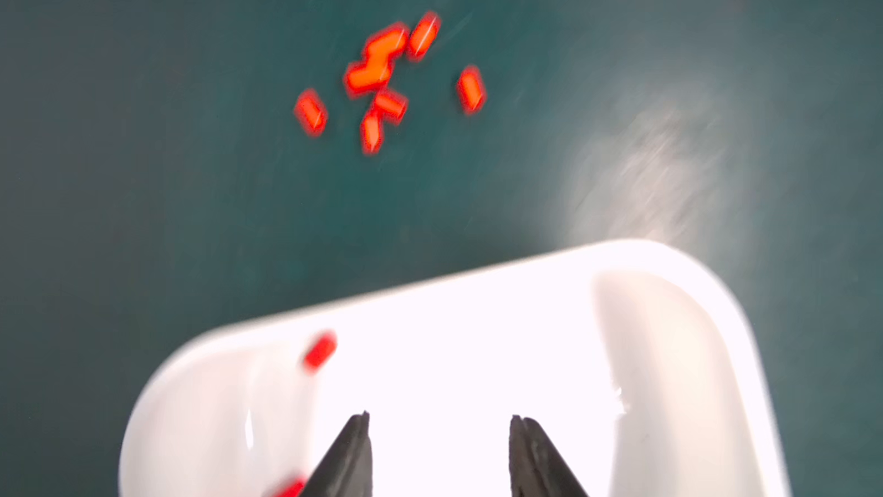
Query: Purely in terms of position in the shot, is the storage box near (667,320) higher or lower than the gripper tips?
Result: In the shot, the storage box near (667,320) appears higher than the gripper tips.
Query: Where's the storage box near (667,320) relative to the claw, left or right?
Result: Should be right.
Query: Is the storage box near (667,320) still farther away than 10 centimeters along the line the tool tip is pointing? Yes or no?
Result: no
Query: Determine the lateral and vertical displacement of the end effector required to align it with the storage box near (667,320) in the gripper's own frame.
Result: The gripper should go 10.8 centimeters right and 3.1 centimeters down.
